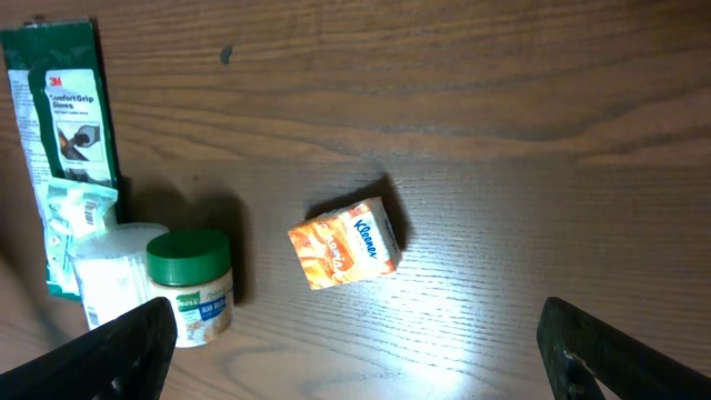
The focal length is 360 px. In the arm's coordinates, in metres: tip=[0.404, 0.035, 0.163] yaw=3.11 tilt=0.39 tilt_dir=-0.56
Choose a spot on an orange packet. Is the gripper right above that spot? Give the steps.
Orange packet: pixel (344, 243)
Spot straight below the gripper: (435, 193)
Gap right in the image ≈ -0.057 m
Gap up in the image ≈ -0.035 m
Image right, in the arm's axes = (cos(yaw), sin(yaw)) = (cos(3.11), sin(3.11)) = (-1.000, 0.032)
Image up, in the arm's axes = (-sin(yaw), cos(yaw)) = (-0.032, -1.000)
Move = gap right * image right + gap up * image up = -0.057 * (-1.000, 0.032) + (-0.035) * (-0.032, -1.000) = (0.058, 0.033) m
Target = tip + move = (0.404, 0.035) + (0.058, 0.033) = (0.462, 0.068) m
Length of the move = sqrt(0.058^2 + 0.033^2) = 0.067 m
Lined up (within 0.02 m)? 0.067 >= 0.02, so no
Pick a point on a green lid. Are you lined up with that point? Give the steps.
Green lid: pixel (189, 253)
Spot straight below the gripper: (435, 193)
Gap right in the image ≈ -0.181 m
Gap up in the image ≈ -0.054 m
Image right, in the arm's axes = (cos(yaw), sin(yaw)) = (cos(3.11), sin(3.11)) = (-1.000, 0.032)
Image up, in the arm's axes = (-sin(yaw), cos(yaw)) = (-0.032, -1.000)
Move = gap right * image right + gap up * image up = -0.181 * (-1.000, 0.032) + (-0.054) * (-0.032, -1.000) = (0.183, 0.048) m
Target = tip + move = (0.404, 0.035) + (0.183, 0.048) = (0.587, 0.083) m
Length of the move = sqrt(0.183^2 + 0.048^2) = 0.189 m
Lined up (within 0.02 m)? 0.189 >= 0.02, so no
